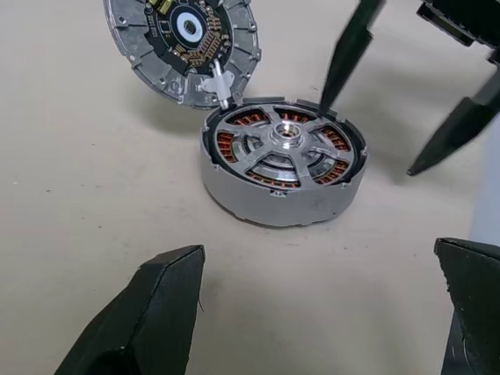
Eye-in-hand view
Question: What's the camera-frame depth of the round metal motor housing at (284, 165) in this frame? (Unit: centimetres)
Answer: 16.9 cm.

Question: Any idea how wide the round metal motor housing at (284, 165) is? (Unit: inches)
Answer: 3.2 in.

